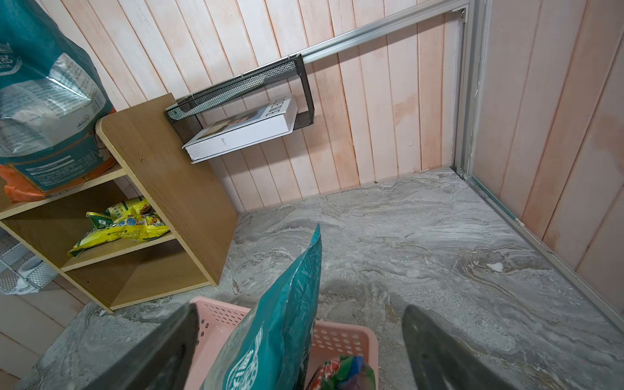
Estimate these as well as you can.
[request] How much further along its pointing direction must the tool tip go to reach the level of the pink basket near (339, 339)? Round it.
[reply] 13 cm.
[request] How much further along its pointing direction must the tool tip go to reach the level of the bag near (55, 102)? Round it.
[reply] 26 cm.
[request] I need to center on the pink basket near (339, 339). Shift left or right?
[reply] Right.
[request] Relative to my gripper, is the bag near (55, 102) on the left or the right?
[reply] Left.
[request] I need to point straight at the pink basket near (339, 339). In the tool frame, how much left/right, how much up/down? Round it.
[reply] 6 cm to the right; 23 cm down.
